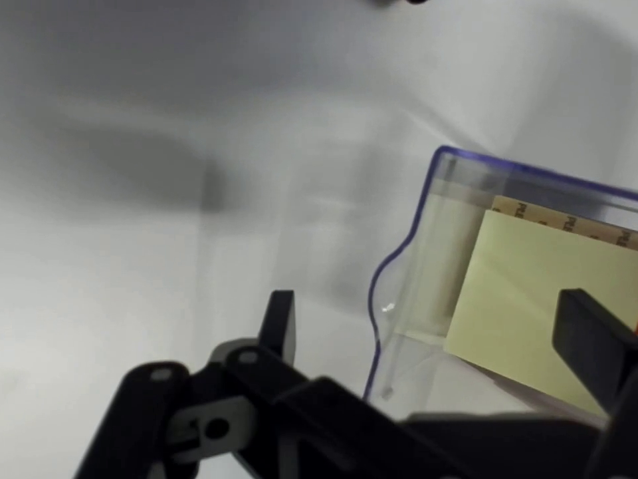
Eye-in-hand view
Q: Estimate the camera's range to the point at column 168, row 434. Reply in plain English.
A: It's roughly 9.3 cm from the lens.
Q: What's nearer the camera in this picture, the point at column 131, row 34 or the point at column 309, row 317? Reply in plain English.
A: Going with the point at column 131, row 34.
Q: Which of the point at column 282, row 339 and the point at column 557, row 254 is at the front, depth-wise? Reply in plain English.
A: Closer: the point at column 282, row 339
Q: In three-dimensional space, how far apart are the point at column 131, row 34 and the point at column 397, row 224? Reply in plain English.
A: About 13.3 cm, straight-line.
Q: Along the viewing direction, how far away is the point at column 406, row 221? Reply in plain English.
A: That's 22.9 cm.
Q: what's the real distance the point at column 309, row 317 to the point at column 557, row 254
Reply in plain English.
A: Somewhere around 11.7 cm.
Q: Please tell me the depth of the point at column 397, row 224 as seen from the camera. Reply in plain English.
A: Estimated at 22.8 cm.
